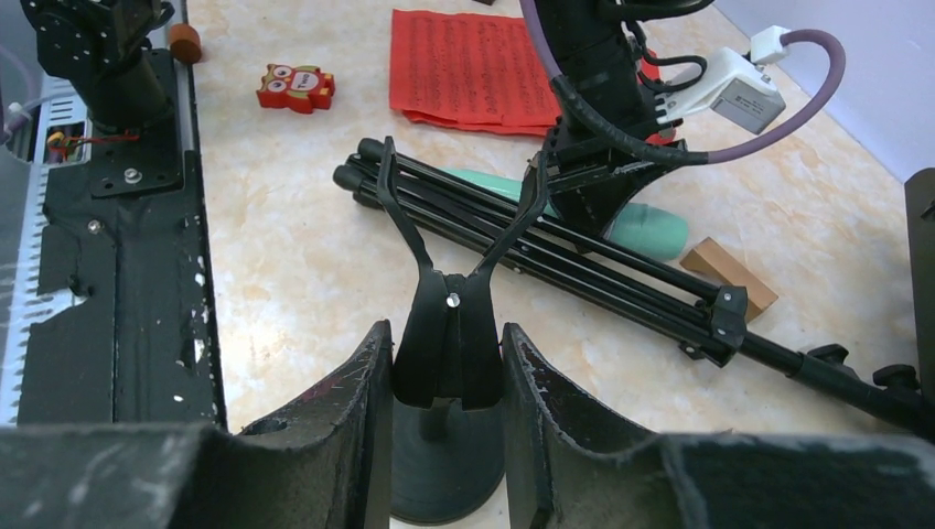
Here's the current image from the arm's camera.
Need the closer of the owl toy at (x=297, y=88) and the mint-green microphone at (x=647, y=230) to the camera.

mint-green microphone

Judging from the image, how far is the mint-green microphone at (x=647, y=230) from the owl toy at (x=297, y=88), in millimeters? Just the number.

362

